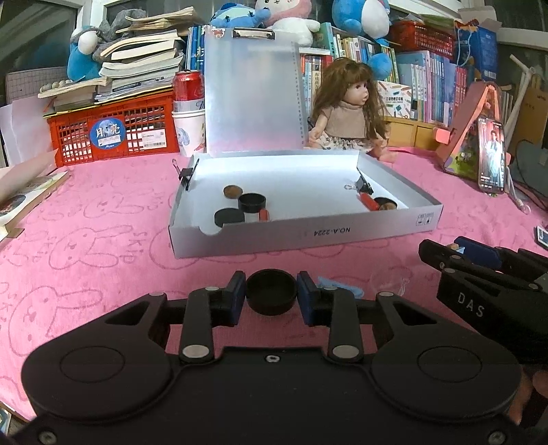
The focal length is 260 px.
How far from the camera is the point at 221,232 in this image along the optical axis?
21.4 cm

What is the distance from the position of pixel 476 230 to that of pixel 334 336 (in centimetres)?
34.6

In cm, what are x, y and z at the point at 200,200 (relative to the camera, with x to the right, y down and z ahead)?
(-9.2, -1.9, 31.7)

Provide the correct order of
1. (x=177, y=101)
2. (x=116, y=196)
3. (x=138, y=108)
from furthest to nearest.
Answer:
(x=138, y=108) → (x=177, y=101) → (x=116, y=196)

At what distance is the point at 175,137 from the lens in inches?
21.18

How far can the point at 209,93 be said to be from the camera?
482mm

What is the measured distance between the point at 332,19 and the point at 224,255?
2.530 feet

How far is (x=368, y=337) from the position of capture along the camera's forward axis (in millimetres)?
151

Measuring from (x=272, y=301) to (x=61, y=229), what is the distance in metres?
0.296

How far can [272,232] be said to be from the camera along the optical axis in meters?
0.225

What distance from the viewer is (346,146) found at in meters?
0.558

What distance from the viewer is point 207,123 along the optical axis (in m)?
0.489

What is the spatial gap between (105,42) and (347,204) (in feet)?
2.351

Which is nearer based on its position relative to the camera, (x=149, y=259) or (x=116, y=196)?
(x=149, y=259)

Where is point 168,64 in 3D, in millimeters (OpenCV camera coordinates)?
(-226, -328, 452)

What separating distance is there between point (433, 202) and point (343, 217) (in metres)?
0.143

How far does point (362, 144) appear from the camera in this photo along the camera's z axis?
1.801 ft

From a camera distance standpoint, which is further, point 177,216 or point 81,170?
point 81,170

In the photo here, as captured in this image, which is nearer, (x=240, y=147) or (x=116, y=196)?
(x=116, y=196)

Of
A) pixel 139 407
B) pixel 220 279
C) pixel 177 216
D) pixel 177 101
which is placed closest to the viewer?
pixel 139 407

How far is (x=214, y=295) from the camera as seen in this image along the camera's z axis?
0.097 metres

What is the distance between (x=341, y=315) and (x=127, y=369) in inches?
2.64

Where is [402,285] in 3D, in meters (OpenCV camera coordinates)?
(0.114, 0.061, 0.197)
